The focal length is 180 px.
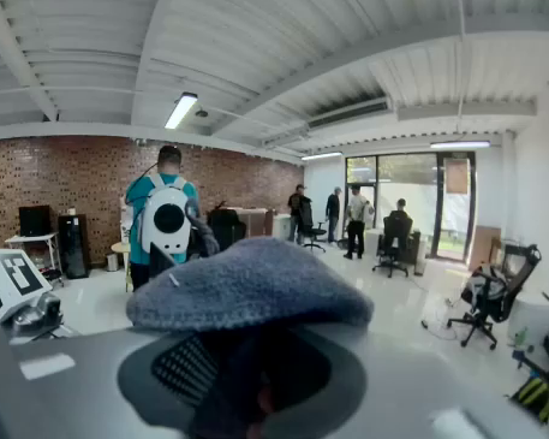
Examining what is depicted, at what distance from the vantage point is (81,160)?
2.062 metres

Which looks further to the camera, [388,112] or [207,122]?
[207,122]

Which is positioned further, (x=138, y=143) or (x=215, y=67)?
(x=138, y=143)

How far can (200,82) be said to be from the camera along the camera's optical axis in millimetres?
1998

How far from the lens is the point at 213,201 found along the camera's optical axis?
3932 millimetres

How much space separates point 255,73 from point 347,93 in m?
1.400

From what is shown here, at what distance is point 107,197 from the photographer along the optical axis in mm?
2486

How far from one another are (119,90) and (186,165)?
80.20 inches

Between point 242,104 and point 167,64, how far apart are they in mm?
1414

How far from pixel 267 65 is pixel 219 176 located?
2639 mm

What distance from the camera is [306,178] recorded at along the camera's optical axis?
234.65 inches

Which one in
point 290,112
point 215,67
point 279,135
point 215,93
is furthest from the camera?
point 279,135

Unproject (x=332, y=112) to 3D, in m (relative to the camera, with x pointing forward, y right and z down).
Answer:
(2.705, 0.978, -1.723)

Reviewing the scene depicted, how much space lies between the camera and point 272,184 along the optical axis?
5.113 meters

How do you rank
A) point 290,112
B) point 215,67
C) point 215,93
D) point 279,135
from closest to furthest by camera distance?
1. point 215,67
2. point 215,93
3. point 290,112
4. point 279,135

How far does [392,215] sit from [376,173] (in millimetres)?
2227

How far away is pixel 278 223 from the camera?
15.343 feet

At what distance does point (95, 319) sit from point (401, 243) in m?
4.686

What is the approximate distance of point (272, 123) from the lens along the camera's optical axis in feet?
11.780

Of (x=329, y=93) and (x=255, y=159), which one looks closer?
(x=329, y=93)

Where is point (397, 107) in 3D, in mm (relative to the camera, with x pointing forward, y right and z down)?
(2571, 2134, -1860)

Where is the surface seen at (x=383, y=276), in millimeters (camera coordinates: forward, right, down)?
(3056, 2012, 1005)

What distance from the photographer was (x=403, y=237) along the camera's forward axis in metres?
2.966
